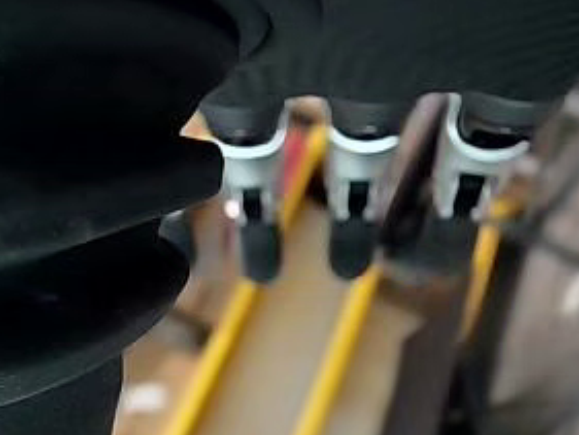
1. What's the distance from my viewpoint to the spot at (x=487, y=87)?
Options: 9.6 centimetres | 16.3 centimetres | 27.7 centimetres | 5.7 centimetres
9.6 centimetres
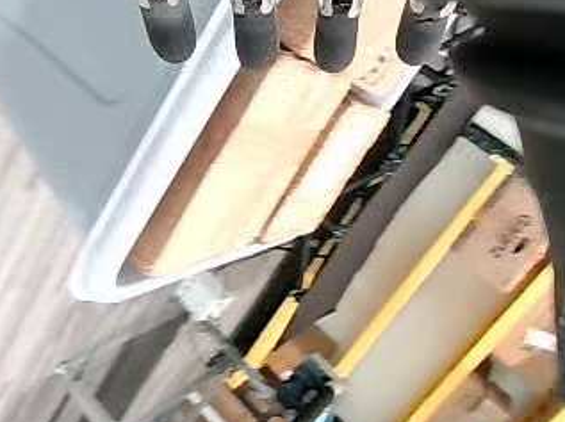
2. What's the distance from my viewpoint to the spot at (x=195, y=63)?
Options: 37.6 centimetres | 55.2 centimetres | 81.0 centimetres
37.6 centimetres
